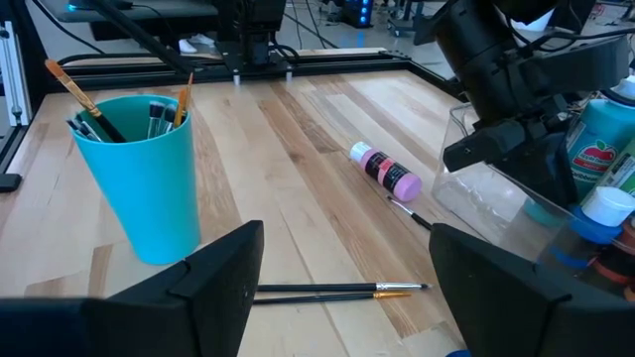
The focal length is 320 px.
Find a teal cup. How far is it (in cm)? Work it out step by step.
Location: (142, 168)
Edges: (106, 199), (193, 153)
Apparent size = sqrt((193 - 106)^2 + (199 - 153)^2) = 98 px
Actual size ≈ 7.0 cm
Distance = focal length * actual size / apparent size = 320 * 7.0 / 98 = 22.9 cm
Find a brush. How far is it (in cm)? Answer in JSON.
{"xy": [54, 67], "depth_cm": 21.1}
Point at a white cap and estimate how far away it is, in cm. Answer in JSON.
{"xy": [609, 206], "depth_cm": 23.7}
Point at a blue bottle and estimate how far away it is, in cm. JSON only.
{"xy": [602, 132], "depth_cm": 29.6}
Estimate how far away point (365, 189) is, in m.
0.394
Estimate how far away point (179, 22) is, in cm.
79.5
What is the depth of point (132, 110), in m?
0.253
